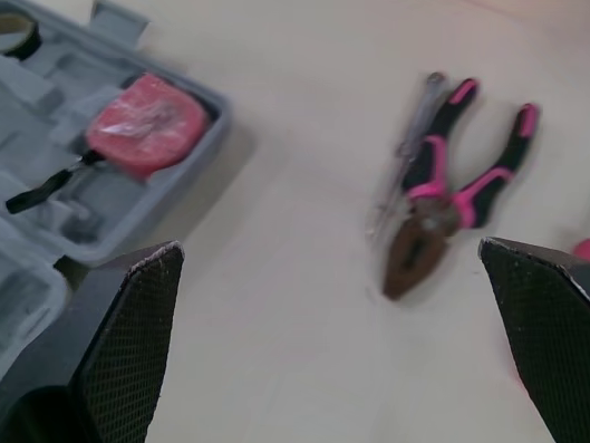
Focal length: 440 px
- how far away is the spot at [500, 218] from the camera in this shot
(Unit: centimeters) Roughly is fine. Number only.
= 23
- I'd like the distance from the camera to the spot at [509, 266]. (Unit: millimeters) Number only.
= 89
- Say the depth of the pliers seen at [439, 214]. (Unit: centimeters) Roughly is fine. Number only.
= 22
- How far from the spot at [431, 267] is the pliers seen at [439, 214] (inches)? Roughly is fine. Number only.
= 1
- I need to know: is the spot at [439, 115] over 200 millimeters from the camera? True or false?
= true
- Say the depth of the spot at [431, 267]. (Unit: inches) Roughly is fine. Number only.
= 8
